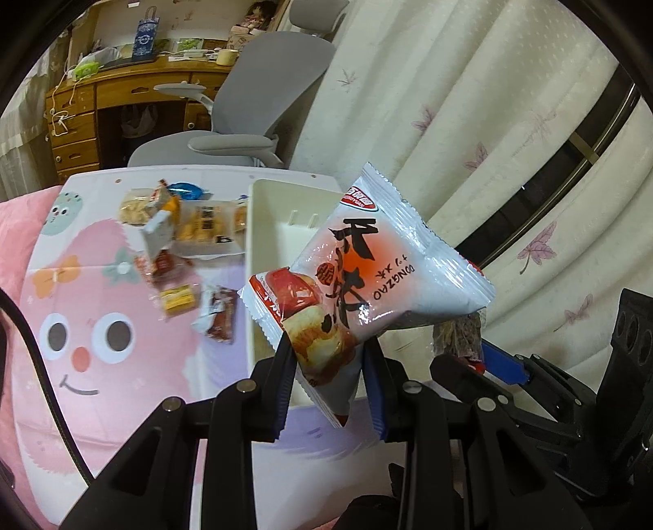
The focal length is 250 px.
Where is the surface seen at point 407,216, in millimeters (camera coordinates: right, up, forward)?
(38, 28, 111)

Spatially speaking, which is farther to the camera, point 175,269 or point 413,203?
point 413,203

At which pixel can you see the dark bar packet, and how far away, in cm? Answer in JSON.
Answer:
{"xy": [459, 338], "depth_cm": 13.4}

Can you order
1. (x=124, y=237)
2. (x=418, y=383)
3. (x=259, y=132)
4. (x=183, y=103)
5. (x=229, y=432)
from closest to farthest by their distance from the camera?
1. (x=229, y=432)
2. (x=418, y=383)
3. (x=124, y=237)
4. (x=259, y=132)
5. (x=183, y=103)

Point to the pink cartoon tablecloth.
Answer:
(90,326)

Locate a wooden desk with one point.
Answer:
[102, 106]

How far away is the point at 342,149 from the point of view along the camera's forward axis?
56.3 centimetres

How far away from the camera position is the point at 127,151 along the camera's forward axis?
1064 mm

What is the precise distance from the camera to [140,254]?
0.990ft

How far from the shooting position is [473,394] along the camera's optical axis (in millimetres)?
102

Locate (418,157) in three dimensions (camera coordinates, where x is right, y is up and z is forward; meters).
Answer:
(0.148, 0.190, 0.349)

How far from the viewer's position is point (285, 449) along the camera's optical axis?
0.244m

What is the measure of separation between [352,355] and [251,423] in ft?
0.173

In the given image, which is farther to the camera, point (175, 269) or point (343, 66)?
point (343, 66)

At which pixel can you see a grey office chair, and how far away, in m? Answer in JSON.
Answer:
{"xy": [253, 110], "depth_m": 0.666}

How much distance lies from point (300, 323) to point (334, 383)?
33mm

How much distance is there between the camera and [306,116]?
605mm

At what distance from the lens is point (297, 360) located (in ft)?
0.350

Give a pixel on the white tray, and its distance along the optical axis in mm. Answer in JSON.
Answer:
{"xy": [278, 216], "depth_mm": 422}

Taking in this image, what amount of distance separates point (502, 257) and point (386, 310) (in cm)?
27.2

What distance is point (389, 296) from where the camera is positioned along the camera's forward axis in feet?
0.316

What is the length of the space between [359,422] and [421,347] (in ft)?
0.456
